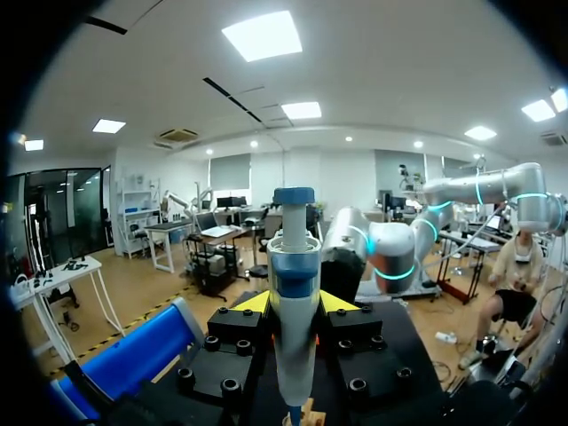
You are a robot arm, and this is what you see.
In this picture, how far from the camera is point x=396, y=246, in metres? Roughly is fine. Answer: 0.34 m
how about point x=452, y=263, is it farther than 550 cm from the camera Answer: No
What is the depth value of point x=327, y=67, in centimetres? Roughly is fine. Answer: 153 cm
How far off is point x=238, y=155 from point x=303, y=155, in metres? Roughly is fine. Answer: 2.14 m
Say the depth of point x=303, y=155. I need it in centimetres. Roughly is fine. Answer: 508 cm
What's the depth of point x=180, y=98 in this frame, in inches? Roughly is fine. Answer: 72 in
